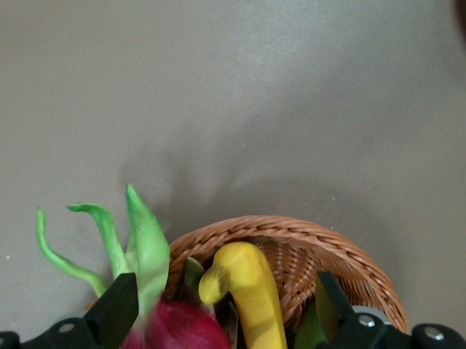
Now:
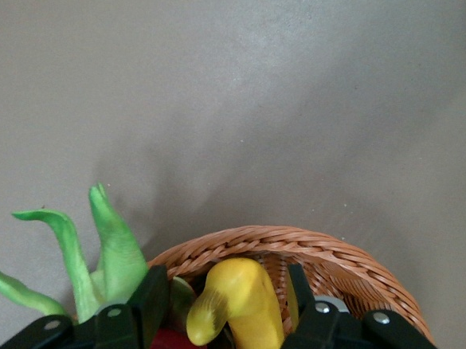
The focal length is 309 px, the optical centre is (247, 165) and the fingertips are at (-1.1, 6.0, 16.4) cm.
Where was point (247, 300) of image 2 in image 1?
[246, 275]
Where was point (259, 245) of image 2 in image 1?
[256, 231]
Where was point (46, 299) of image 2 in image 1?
[91, 272]
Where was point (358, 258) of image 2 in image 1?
[339, 242]
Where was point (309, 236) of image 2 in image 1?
[298, 223]
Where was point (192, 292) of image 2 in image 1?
[203, 270]
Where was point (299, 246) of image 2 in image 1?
[289, 232]
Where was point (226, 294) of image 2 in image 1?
[229, 268]
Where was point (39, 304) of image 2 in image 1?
[86, 276]
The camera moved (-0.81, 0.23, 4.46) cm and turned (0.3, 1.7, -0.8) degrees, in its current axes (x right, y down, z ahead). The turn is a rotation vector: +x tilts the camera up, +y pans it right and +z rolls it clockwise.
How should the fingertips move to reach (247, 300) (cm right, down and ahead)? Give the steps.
In image 1: (246, 275)
Lens distortion: small
Corrected for the turn = (246, 275) rotated by (-0.3, -1.7, 0.8) degrees = (235, 277)
Disparity in y = 277 - 300 = -23 px
Pixels from centre = 277 - 165 = 112 px
Depth = (focal length * move down - pixels from centre * move ahead) / disparity = (309 * 0.23 - 112 * 4.46) / (-23) = (71.07 - 499.52) / (-23) = -428.45 / (-23) = 18.6 cm
Right of the camera = (x - centre x) * depth / focal length = (247 - 247) * 18.6 / 309 = 0.0 cm
Down from the camera = (y - centre y) * depth / focal length = (300 - 165) * 18.6 / 309 = 8.1 cm
Offset = (right, down, depth) - fingertips = (0.0, 8.1, 18.6) - (-1.1, 6.0, 16.4) = (1.1, 2.1, 2.2) cm
Between the fingers? no
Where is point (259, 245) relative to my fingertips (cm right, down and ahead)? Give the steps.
In image 1: (256, 231)
Lens distortion: small
Corrected for the turn = (256, 231) rotated by (-0.3, -1.7, 0.8) degrees = (246, 233)
Disparity in x = 246 - 259 = -13 px
Pixels from centre = 246 - 247 = -1 px
Depth = (focal length * move right - pixels from centre * move ahead) / disparity = (309 * (-0.81) - (-1) * 4.46) / (-13) = (-250.29 - (-4.46)) / (-13) = -245.83 / (-13) = 18.9 cm
Right of the camera = (x - centre x) * depth / focal length = (259 - 247) * 18.9 / 309 = 0.7 cm
Down from the camera = (y - centre y) * depth / focal length = (245 - 165) * 18.9 / 309 = 4.9 cm
Offset = (right, down, depth) - fingertips = (0.7, 4.9, 18.9) - (-1.1, 6.0, 16.4) = (1.8, -1.1, 2.5) cm
Between the fingers? no
